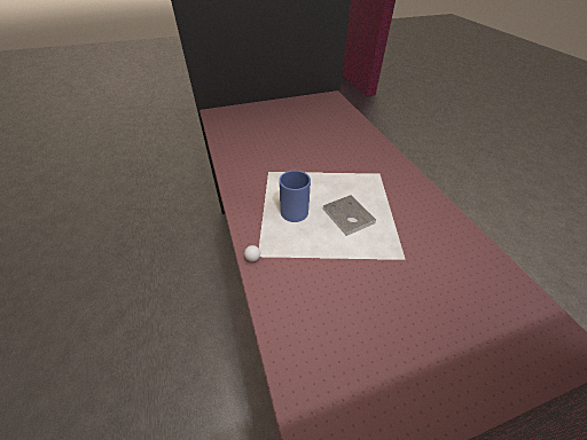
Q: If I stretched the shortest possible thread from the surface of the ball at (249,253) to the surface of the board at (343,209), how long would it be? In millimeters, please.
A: 230 mm
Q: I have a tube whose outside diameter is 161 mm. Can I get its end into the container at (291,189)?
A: nope
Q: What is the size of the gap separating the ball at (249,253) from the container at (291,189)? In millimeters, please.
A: 134 mm
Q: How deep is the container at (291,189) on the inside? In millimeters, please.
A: 114 mm
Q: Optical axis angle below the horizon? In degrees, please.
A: 47°
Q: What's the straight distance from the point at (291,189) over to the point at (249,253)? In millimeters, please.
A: 191 mm
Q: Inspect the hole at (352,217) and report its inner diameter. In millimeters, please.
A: 34 mm
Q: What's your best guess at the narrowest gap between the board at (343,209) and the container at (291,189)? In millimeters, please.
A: 43 mm
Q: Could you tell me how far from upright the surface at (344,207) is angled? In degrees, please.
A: 89°
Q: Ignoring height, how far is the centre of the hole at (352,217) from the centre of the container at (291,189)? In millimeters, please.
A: 166 mm
